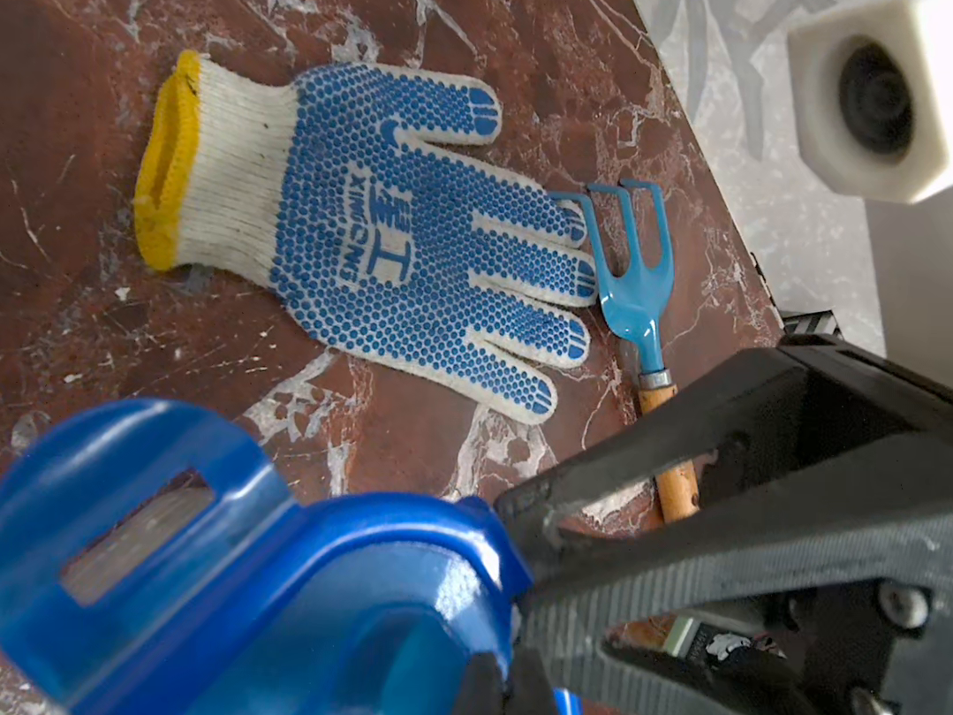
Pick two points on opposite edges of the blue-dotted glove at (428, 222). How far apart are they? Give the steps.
Actual size ~ 21.7 cm
Edge pixels: (155, 114), (595, 288)
Size in the image = sqrt((595 - 155)**2 + (288 - 114)**2) = 473 px
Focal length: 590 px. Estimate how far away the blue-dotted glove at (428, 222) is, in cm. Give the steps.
Distance from the camera = focal length * actual size / size in the image = 590 * 21.7 / 473 = 27.1 cm
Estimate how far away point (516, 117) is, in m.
0.32
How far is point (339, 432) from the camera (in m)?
0.24
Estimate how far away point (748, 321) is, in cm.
44.5
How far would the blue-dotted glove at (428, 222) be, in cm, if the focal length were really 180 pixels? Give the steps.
Distance from the camera = focal length * actual size / size in the image = 180 * 21.7 / 473 = 8.3 cm
